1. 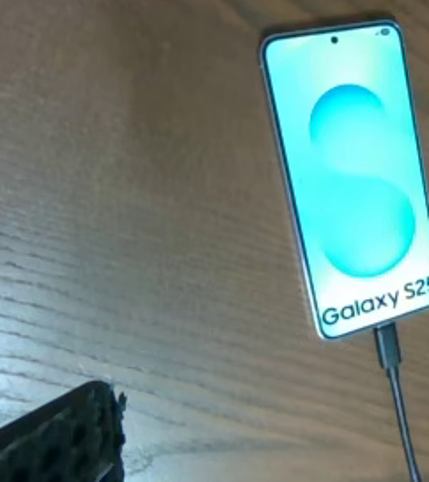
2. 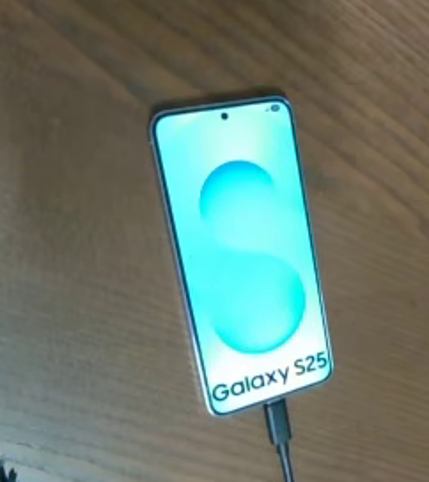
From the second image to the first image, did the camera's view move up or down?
Down.
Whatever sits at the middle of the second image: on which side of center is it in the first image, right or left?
Right.
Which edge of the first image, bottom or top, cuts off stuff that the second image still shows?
Top.
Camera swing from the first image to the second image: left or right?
Right.
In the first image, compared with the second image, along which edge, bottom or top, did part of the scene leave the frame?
Top.
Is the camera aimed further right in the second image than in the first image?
Yes.
